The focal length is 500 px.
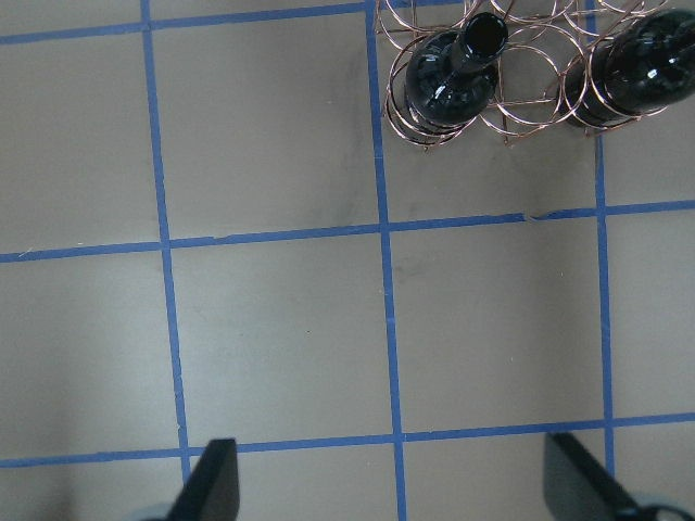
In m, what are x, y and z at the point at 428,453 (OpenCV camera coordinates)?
(0.084, 0.222, 0.569)

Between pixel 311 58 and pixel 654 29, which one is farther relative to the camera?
pixel 311 58

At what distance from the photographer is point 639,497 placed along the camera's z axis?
0.57 meters

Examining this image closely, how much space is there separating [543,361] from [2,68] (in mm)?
681

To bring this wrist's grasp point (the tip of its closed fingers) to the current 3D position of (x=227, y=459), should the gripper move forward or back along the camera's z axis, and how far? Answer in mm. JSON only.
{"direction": "back", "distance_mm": 27}

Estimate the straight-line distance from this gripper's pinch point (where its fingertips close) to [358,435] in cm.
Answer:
43.4

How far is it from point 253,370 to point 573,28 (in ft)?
1.68

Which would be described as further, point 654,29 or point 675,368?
point 675,368

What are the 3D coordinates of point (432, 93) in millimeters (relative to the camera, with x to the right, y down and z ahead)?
(59, -123, 378)

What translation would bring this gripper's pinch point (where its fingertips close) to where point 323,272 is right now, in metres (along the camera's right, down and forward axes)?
(-0.045, -0.043, 0.398)

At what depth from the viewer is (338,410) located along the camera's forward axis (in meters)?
0.57

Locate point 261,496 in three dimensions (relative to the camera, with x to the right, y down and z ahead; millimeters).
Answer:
(-107, 275, 576)

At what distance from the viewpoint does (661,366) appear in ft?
1.83

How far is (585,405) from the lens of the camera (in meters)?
0.56

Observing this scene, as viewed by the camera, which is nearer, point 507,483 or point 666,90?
point 666,90

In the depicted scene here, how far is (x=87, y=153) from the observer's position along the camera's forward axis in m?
0.55

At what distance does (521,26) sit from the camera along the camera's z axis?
1.763 ft

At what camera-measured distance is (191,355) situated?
0.57 meters

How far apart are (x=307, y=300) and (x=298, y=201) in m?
0.11

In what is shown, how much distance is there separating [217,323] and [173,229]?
0.12m

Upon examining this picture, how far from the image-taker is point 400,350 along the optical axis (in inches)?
22.12

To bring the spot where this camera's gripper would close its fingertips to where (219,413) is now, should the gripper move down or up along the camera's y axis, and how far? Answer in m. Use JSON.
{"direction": "down", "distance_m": 0.117}

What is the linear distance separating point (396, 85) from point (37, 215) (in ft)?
1.39

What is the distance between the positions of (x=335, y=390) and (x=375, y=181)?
23.8cm

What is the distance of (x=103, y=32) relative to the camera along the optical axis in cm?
54.3
